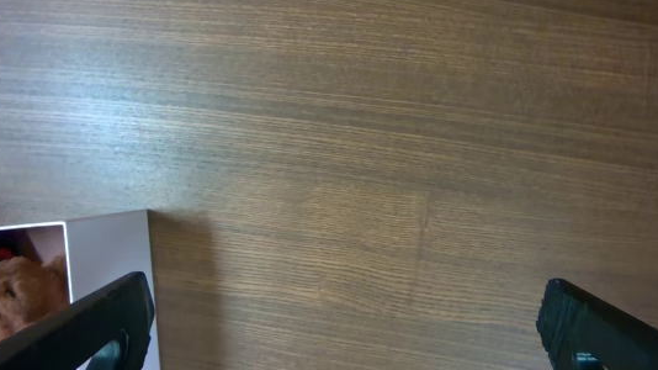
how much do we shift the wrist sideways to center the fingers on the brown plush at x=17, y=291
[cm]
left: 20.4
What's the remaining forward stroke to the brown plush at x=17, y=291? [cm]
10.9
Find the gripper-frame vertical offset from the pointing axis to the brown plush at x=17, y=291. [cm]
down: 10.9
